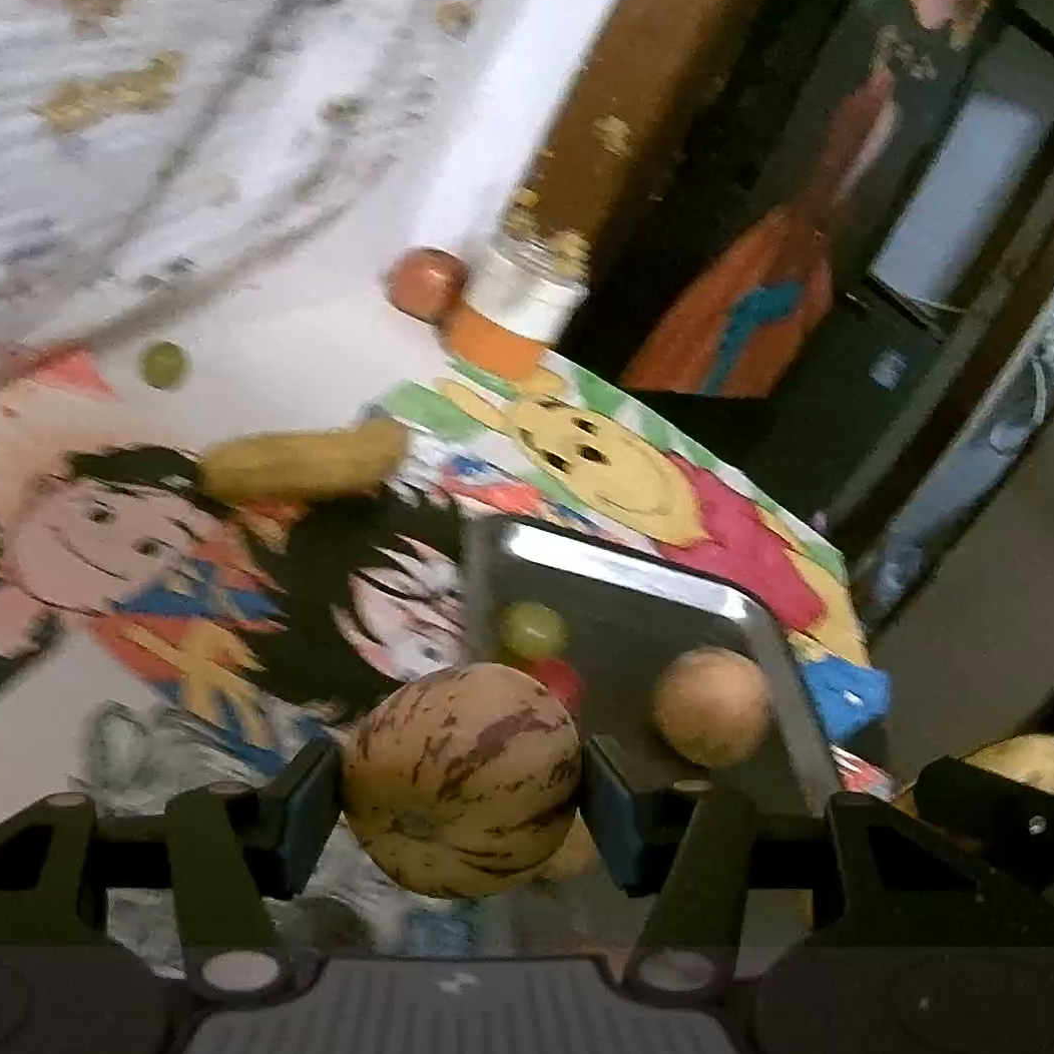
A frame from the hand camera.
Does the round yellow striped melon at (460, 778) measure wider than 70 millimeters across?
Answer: No.
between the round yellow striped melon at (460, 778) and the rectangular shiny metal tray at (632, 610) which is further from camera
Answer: rectangular shiny metal tray
